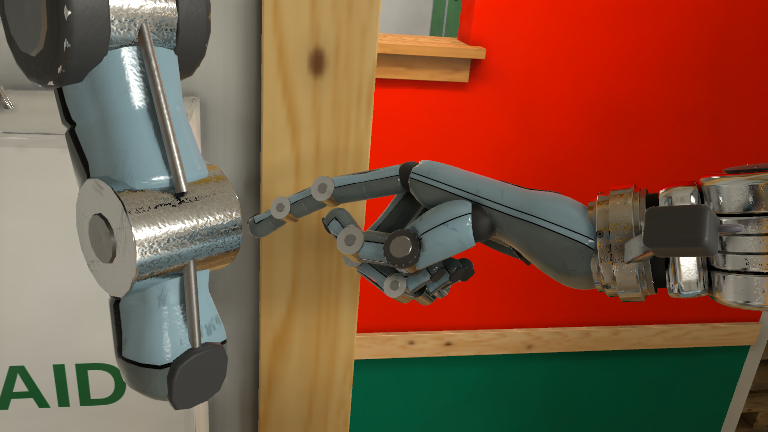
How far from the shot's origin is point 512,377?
2.27 meters

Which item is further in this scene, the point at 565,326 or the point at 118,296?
the point at 565,326

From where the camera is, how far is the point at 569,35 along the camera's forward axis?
182.6cm

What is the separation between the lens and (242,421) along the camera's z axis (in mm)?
657

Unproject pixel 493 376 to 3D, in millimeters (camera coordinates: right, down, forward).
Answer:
(382, 561, 2257)

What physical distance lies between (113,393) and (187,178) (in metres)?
0.43

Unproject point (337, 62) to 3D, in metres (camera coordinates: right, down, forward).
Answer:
(-0.037, -0.122, 0.514)

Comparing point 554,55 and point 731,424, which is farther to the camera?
point 731,424

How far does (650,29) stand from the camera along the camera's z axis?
6.105ft

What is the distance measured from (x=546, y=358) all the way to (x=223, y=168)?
1.93 m

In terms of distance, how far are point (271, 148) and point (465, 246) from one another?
22.2 centimetres

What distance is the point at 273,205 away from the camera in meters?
0.43

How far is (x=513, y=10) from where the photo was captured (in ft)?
5.81

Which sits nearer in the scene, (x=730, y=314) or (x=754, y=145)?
(x=754, y=145)

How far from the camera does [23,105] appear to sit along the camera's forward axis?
45.7 centimetres

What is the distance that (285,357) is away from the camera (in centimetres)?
61.3

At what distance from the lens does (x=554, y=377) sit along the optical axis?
230.8 cm

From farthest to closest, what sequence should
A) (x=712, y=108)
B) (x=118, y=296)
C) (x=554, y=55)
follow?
(x=712, y=108), (x=554, y=55), (x=118, y=296)

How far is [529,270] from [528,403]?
54.9 centimetres

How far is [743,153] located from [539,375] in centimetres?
100.0

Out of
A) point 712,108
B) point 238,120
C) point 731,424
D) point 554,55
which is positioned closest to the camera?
point 238,120

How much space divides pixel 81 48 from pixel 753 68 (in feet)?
7.39

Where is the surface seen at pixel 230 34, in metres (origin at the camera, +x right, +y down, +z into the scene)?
(-0.121, -0.143, 0.510)
